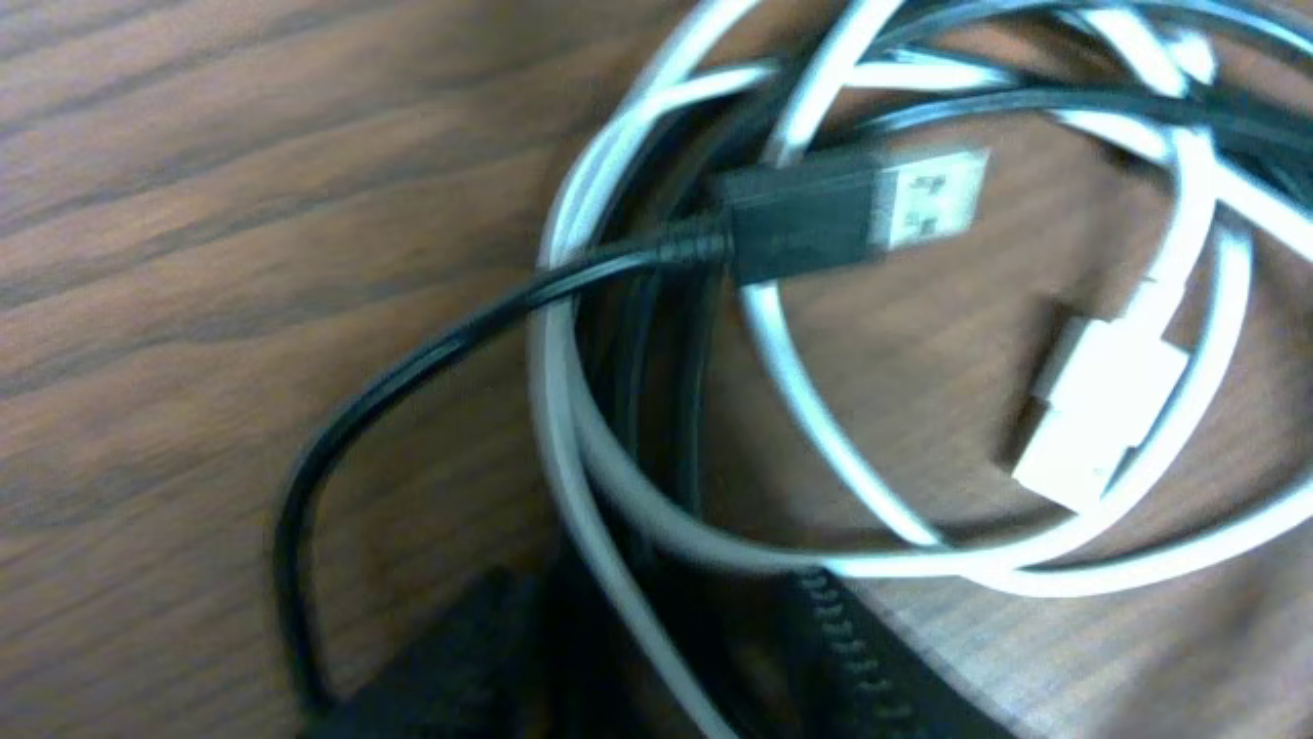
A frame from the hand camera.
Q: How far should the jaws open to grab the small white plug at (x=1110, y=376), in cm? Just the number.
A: 1.8
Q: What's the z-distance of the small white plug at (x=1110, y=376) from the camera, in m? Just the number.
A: 0.101
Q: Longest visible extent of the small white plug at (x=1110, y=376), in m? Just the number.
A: 0.030
